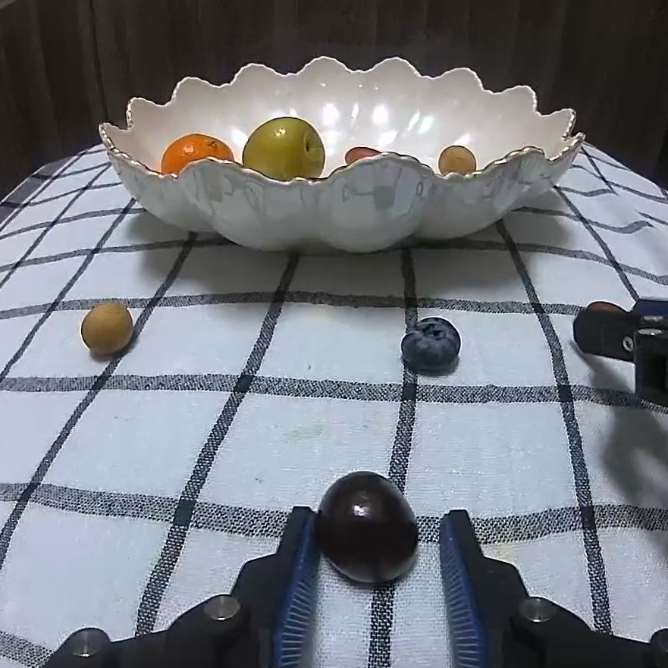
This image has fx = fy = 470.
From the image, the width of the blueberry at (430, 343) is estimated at 2 cm.
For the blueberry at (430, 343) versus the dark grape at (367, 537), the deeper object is the blueberry.
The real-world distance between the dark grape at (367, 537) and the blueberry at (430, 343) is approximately 8 cm.
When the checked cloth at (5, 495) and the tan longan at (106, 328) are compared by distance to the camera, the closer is the checked cloth.
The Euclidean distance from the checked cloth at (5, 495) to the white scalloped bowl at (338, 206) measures 16 cm.
